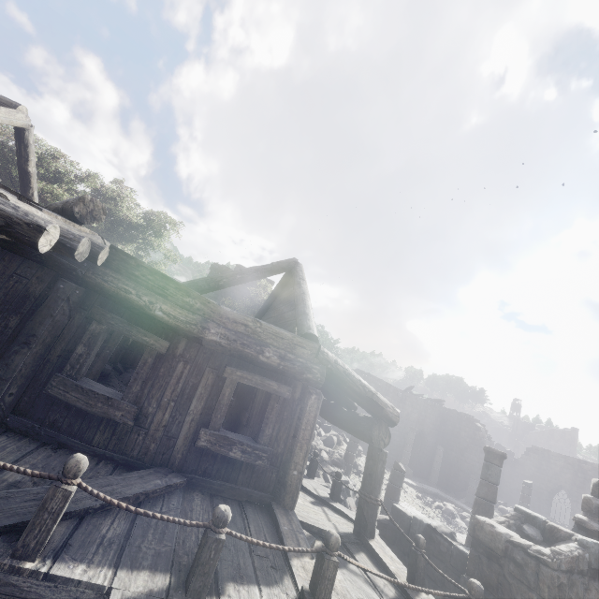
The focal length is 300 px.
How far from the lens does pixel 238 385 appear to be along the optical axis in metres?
11.1

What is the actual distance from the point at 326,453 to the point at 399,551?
691 centimetres

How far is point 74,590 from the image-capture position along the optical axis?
255cm

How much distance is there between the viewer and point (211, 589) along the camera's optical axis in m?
3.09

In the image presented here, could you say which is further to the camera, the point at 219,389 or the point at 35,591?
the point at 219,389

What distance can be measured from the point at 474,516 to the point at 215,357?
5.95 metres

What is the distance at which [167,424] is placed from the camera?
5031mm

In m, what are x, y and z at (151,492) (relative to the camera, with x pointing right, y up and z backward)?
(-2.03, -2.65, -4.11)

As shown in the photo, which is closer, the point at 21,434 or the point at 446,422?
the point at 21,434

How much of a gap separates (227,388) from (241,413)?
4.31 metres

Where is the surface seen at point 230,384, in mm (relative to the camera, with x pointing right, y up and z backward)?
(-1250, -1539, -5441)

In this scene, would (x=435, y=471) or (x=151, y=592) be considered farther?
(x=435, y=471)

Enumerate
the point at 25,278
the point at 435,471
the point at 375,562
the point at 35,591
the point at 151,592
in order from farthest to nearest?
the point at 435,471 > the point at 375,562 > the point at 25,278 > the point at 151,592 > the point at 35,591

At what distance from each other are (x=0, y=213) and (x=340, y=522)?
7.71 meters

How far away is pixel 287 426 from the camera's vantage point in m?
5.72

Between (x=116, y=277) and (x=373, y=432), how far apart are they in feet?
19.6

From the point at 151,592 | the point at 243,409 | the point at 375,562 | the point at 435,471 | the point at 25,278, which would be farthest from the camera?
the point at 435,471

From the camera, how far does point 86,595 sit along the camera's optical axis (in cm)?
257

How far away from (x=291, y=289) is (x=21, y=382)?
22.9ft

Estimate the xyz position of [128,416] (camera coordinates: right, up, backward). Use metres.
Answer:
(-2.74, -1.87, -4.80)

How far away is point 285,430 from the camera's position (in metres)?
5.70

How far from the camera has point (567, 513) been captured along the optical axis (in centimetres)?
4809

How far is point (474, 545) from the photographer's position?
573 cm
